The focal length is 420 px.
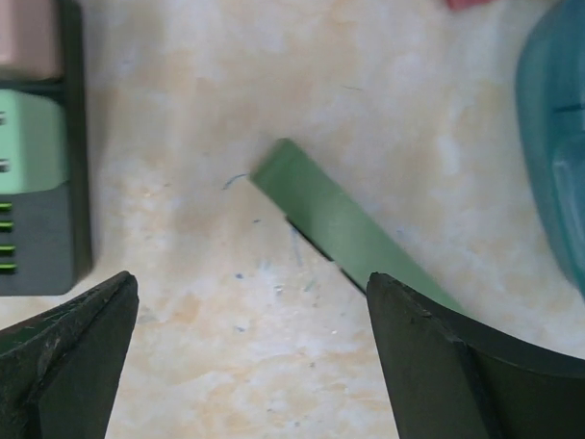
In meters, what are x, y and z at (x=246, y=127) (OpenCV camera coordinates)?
(-0.027, -0.053, 0.241)

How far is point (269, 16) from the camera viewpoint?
0.23 m

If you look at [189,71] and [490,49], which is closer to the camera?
[189,71]

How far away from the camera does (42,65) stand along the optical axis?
0.558 feet

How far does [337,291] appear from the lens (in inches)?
10.48

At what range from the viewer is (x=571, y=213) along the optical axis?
0.659 ft

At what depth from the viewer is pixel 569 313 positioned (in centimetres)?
29.6

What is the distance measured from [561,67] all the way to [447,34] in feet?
0.27

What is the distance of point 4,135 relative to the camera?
152mm

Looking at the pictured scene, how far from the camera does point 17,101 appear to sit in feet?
0.50

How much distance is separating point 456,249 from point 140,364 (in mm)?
213

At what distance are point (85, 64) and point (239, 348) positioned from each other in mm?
189

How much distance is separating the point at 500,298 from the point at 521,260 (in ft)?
0.10

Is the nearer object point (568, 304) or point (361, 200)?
point (361, 200)

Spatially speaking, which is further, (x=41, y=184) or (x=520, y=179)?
(x=520, y=179)

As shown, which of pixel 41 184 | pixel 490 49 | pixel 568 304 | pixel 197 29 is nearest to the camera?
pixel 41 184

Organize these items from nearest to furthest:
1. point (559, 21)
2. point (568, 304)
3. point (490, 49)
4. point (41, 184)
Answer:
point (41, 184), point (559, 21), point (490, 49), point (568, 304)

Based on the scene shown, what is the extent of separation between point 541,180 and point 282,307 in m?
0.18

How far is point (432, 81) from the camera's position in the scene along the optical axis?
255 millimetres

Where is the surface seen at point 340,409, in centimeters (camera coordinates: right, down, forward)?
(3.2, 12.8, 28.0)

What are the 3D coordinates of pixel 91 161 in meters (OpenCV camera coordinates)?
(-0.114, -0.033, 0.230)

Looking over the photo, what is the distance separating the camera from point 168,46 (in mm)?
227

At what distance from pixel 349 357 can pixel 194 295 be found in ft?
0.36
